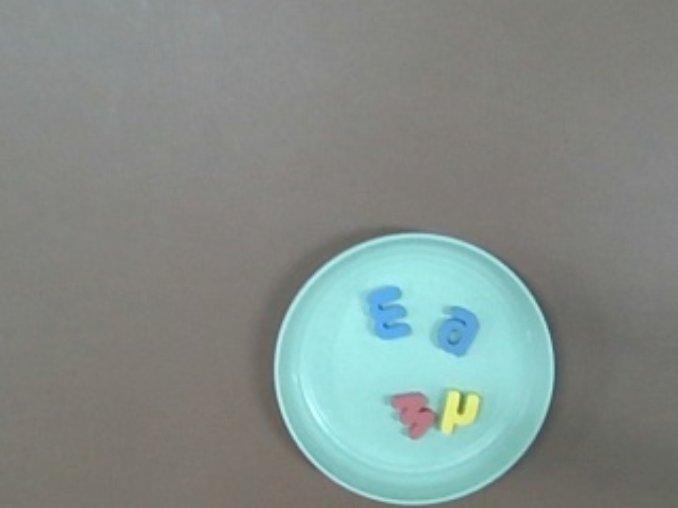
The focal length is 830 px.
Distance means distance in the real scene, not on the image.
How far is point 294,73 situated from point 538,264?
0.731 feet

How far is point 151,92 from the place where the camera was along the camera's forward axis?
0.593 meters

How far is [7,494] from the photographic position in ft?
2.079

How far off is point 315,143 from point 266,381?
0.589 feet

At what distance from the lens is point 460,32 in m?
0.581

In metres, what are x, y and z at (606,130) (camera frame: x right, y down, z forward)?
(0.191, -0.088, 0.586)

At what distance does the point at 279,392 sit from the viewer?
589 mm

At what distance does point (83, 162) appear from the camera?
1.969ft

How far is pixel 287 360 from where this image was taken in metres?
0.595

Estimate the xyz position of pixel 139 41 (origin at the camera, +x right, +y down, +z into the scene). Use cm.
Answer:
(-14.0, -14.8, 58.9)

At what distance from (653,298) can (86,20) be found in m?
0.453

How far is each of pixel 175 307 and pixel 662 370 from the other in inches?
14.41

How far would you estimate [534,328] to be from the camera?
58.3 centimetres

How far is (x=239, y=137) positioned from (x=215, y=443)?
0.230m

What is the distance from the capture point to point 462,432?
611mm

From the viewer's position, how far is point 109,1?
1.922ft

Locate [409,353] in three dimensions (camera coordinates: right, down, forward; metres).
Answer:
(0.052, 0.074, 0.606)

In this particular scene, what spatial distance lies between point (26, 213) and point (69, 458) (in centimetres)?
18.8
